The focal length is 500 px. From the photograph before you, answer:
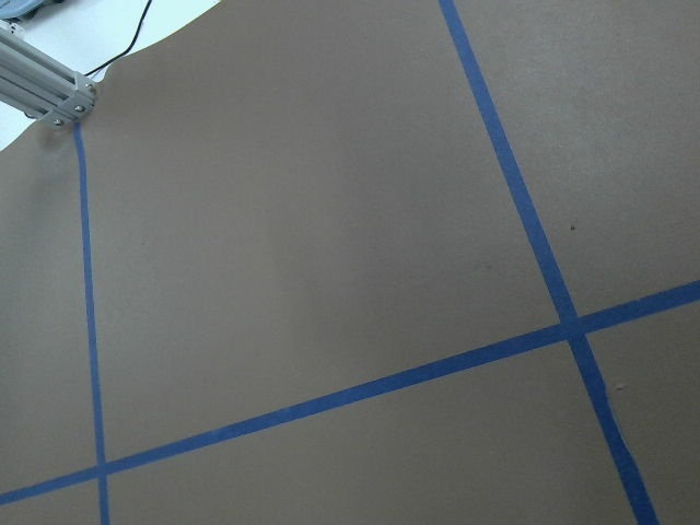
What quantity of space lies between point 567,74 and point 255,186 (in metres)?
0.248

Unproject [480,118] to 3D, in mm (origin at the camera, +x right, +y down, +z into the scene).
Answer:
(90, -98, 349)

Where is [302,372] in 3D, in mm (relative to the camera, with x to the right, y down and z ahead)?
(-35, 81, 366)

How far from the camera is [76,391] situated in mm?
465

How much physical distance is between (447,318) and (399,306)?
34 millimetres

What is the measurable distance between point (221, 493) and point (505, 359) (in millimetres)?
230

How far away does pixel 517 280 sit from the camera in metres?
0.314

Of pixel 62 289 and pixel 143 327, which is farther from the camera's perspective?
pixel 62 289

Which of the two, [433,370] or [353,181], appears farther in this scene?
[353,181]

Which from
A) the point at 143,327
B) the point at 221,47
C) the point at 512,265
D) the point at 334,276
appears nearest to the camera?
the point at 512,265

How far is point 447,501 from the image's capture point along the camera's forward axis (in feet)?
0.993

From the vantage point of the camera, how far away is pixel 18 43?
475 millimetres

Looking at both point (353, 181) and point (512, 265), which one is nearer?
point (512, 265)

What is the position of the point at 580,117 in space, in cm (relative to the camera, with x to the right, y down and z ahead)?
(14.6, -9.1, 31.9)

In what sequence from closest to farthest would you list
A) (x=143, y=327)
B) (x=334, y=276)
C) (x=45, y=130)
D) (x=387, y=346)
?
(x=387, y=346), (x=334, y=276), (x=143, y=327), (x=45, y=130)

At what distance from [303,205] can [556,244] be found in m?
0.189

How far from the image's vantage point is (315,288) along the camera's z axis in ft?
1.236

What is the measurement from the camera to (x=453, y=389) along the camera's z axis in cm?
31.6

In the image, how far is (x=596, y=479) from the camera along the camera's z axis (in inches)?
10.70

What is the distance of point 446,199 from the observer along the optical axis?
34.7 centimetres

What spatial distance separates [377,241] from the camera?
0.362 m

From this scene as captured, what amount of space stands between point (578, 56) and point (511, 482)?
270 millimetres

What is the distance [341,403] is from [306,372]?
0.035m
